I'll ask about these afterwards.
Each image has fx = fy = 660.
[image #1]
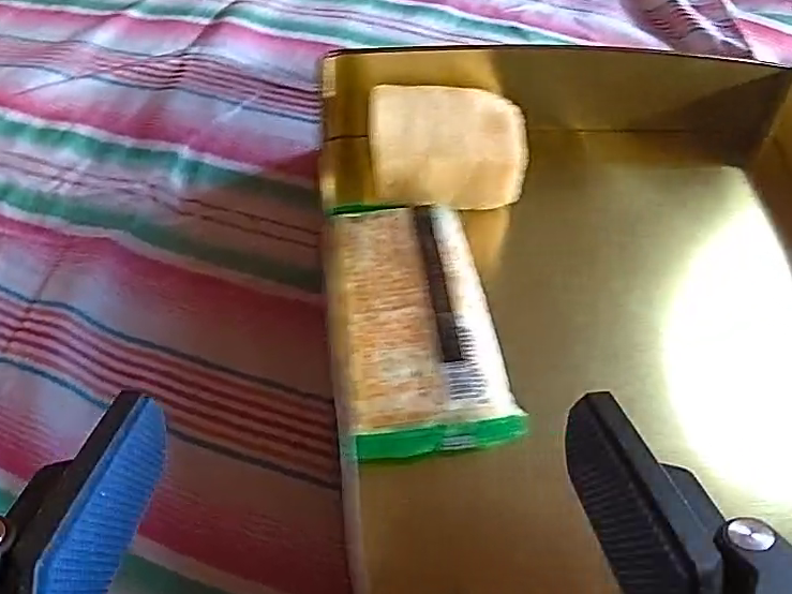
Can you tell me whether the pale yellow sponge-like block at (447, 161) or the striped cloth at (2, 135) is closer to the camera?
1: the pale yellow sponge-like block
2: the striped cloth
1
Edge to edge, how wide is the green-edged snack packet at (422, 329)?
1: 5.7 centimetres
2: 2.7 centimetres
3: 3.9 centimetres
1
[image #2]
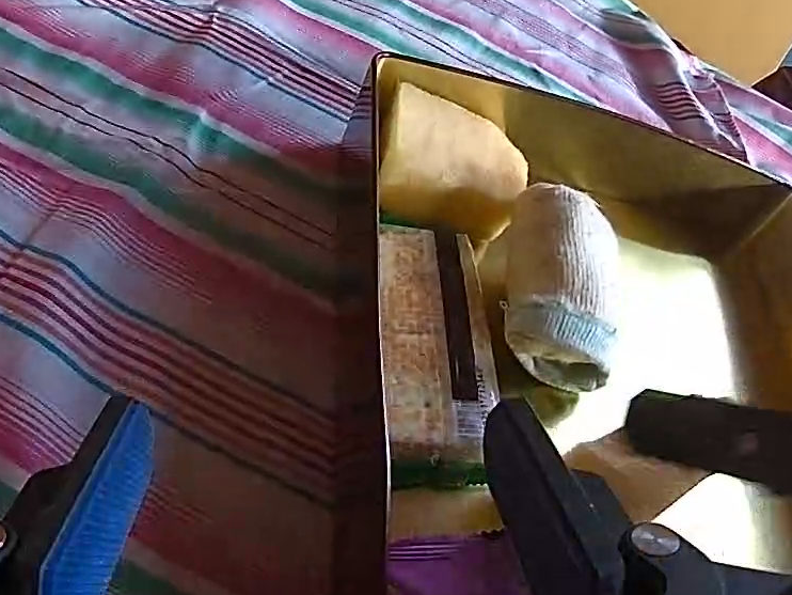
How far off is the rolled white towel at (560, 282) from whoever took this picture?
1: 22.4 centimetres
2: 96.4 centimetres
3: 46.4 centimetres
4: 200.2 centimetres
1
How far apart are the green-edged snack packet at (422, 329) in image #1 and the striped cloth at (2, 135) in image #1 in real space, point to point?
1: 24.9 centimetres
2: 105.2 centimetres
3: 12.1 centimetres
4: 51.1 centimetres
1
